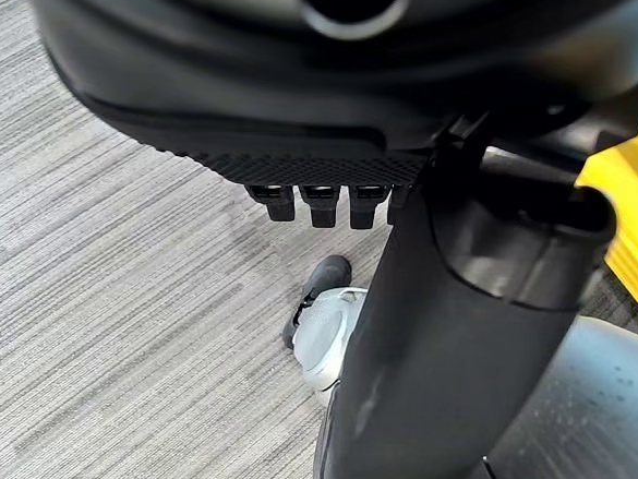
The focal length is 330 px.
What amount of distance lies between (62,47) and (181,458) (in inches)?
25.22

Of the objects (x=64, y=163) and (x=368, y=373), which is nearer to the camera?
(x=368, y=373)

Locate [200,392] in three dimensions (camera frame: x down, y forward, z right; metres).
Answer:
(0.251, 0.553, -0.194)

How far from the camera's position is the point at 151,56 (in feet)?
0.176

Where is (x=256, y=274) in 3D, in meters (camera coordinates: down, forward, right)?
(0.060, 0.577, -0.106)

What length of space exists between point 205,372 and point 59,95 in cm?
52.6

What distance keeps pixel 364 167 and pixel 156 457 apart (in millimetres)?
646

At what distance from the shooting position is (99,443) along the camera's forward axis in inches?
21.30

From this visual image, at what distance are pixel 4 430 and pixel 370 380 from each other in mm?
737

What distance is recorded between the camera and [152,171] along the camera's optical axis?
0.588m

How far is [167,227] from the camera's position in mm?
579

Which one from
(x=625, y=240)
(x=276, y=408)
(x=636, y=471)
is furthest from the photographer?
(x=276, y=408)

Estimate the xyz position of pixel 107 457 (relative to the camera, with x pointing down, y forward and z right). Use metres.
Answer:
(0.345, 0.538, -0.332)

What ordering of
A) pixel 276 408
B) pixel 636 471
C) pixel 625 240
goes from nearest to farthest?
pixel 636 471
pixel 625 240
pixel 276 408

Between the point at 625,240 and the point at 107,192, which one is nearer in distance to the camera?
the point at 625,240

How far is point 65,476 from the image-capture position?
1.754 ft

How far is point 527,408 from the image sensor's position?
7.7 centimetres

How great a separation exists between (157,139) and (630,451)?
0.115 metres

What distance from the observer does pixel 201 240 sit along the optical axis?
0.579 m

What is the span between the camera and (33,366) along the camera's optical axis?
1.817 feet

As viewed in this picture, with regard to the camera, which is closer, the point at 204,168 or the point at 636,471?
the point at 636,471

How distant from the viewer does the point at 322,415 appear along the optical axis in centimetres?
55.6

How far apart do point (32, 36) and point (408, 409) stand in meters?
0.836
